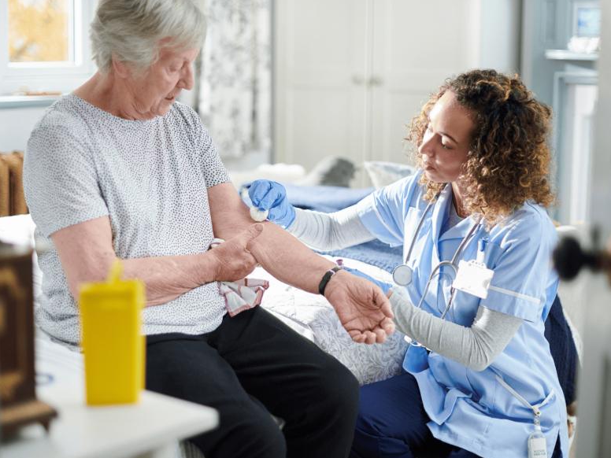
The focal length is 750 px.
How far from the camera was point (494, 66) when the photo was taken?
12.9ft

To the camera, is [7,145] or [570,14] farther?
[570,14]

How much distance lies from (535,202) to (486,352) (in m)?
0.34

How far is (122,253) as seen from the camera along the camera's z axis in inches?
56.3

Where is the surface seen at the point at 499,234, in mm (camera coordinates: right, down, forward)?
(407, 11, 1582)

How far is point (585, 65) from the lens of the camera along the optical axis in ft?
12.1

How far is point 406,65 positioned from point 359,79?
0.29 metres

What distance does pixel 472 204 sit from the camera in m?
1.62

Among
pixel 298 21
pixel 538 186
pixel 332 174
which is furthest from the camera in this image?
pixel 298 21

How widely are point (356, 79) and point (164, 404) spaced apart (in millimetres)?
3538

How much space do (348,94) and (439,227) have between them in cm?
268

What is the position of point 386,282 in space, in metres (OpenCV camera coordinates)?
(0.23, 0.15, 2.16)

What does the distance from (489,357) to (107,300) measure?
3.12 feet

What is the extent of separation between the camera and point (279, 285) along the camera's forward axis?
6.88 ft

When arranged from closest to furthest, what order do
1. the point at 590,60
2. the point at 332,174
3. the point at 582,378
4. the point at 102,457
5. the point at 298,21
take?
the point at 102,457
the point at 582,378
the point at 332,174
the point at 590,60
the point at 298,21

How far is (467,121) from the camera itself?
1628mm

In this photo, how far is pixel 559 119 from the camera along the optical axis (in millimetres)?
3839

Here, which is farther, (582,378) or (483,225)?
(483,225)

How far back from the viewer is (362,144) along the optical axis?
14.2ft

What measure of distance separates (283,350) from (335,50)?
306 cm

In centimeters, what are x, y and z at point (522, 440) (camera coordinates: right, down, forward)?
(46, 45, 160)

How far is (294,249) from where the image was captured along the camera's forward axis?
1.67 m

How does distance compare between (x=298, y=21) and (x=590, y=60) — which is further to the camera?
(x=298, y=21)
